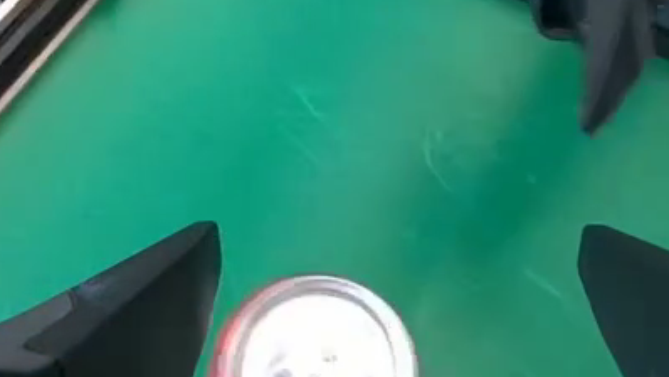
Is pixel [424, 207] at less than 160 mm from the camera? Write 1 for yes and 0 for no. 0
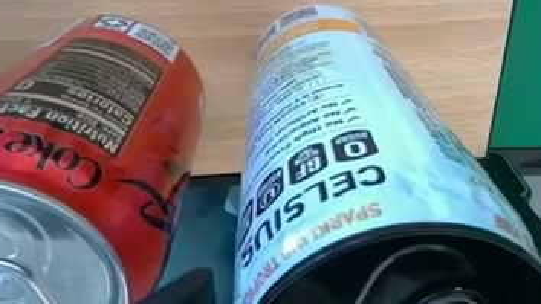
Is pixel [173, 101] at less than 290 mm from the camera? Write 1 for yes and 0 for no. 1
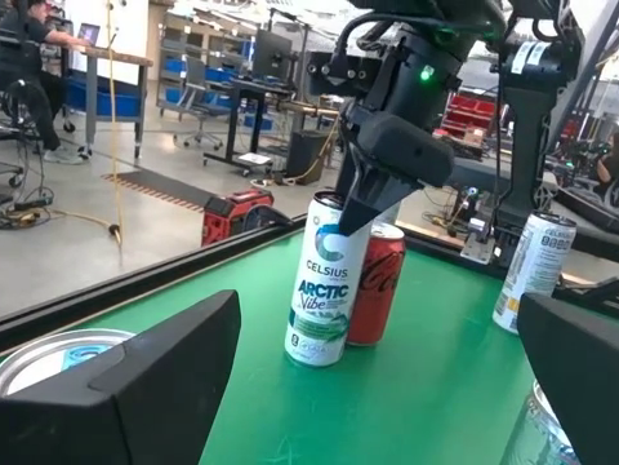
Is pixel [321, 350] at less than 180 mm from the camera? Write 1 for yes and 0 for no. 0
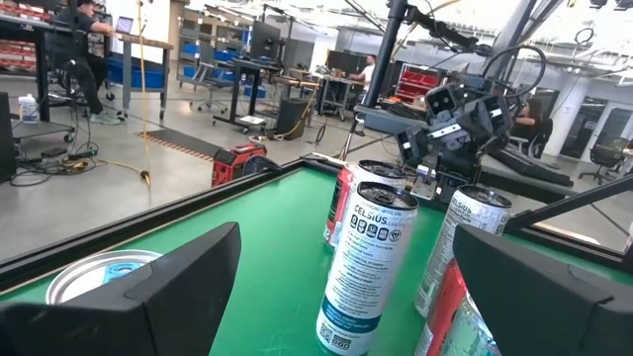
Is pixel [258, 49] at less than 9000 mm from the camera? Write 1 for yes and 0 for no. 1
